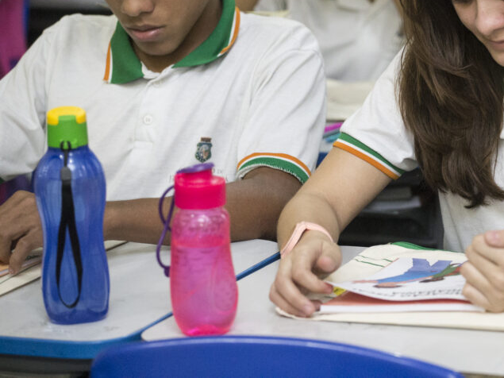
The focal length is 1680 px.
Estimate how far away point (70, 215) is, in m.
1.84
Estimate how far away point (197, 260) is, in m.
1.76
